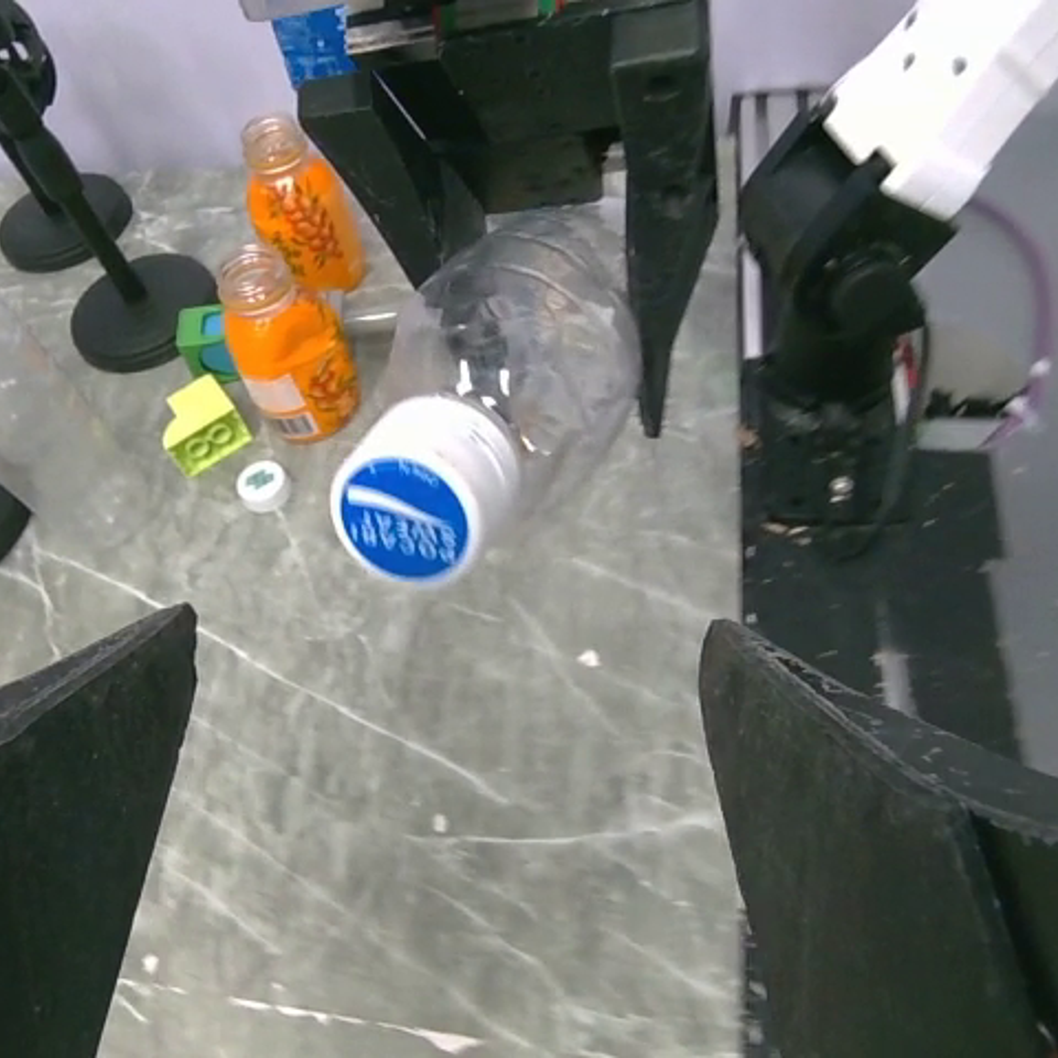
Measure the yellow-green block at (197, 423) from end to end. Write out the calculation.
Actual size: about 4.9 cm
Edge pixels: (177, 390), (220, 460)
Size in the image = sqrt((220 - 177)^2 + (460 - 390)^2) = 82 px
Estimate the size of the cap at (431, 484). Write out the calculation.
Actual size: about 3.6 cm
Edge pixels: (366, 565), (489, 415)
Size in the image = sqrt((489 - 366)^2 + (565 - 415)^2) = 194 px
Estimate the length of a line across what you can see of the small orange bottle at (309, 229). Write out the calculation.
Actual size: about 11.6 cm
Edge pixels: (254, 120), (339, 289)
Size in the image = sqrt((339 - 254)^2 + (289 - 120)^2) = 189 px
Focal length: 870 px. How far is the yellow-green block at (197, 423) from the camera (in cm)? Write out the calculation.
Distance = focal length * actual size / size in the image = 870 * 4.9 / 82 = 52.0 cm
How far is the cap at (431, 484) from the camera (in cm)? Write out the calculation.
Distance = focal length * actual size / size in the image = 870 * 3.6 / 194 = 16.1 cm
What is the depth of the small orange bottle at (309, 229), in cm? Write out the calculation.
Distance = focal length * actual size / size in the image = 870 * 11.6 / 189 = 53.4 cm
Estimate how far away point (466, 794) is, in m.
0.401
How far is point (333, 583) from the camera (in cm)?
47.6
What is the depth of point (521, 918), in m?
0.369
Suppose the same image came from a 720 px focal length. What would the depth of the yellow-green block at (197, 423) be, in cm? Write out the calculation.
Distance = focal length * actual size / size in the image = 720 * 4.9 / 82 = 43.0 cm
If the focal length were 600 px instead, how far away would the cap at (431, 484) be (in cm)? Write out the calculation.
Distance = focal length * actual size / size in the image = 600 * 3.6 / 194 = 11.1 cm
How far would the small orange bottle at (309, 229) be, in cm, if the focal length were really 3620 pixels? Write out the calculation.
Distance = focal length * actual size / size in the image = 3620 * 11.6 / 189 = 222.2 cm
